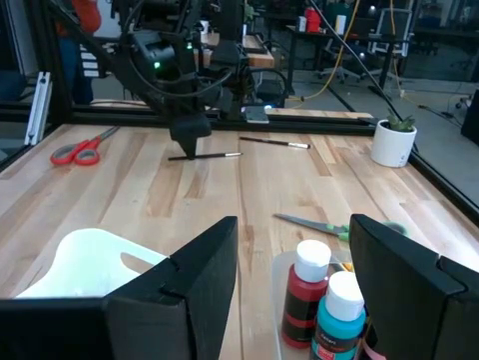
- Relative move from jaws to the red paint bottle seen at (307, 270)?
- right 1.7 centimeters, then down 9.4 centimeters, then forward 10.7 centimeters
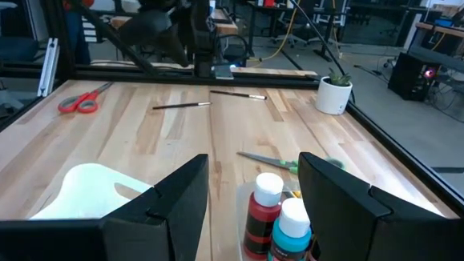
- Relative move from jaws to the red paint bottle seen at (264, 197)?
- right 1.7 centimeters, then down 9.4 centimeters, then forward 10.7 centimeters
